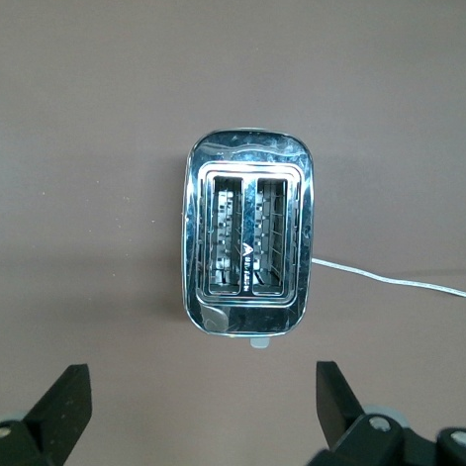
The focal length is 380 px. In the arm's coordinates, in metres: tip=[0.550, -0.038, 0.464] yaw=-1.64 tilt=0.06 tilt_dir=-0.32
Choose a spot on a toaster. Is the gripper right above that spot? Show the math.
Toaster: at (249, 254)
Where the gripper would land: (214, 259)
Gap right in the image ≈ 0.043 m
Gap up in the image ≈ 0.013 m
Image right, in the arm's axes = (cos(yaw), sin(yaw)) = (cos(-1.64), sin(-1.64)) = (-0.069, -0.998)
Image up, in the arm's axes = (-sin(yaw), cos(yaw)) = (0.998, -0.069)
Move = gap right * image right + gap up * image up = 0.043 * (-0.069, -0.998) + 0.013 * (0.998, -0.069) = (0.010, -0.044) m
New position = tip + move = (0.550, -0.038) + (0.010, -0.044) = (0.560, -0.082) m
Distance to move = sqrt(0.010^2 + (-0.044)^2) = 0.045 m
Lined up (within 0.02 m)? 0.045 >= 0.02, so no
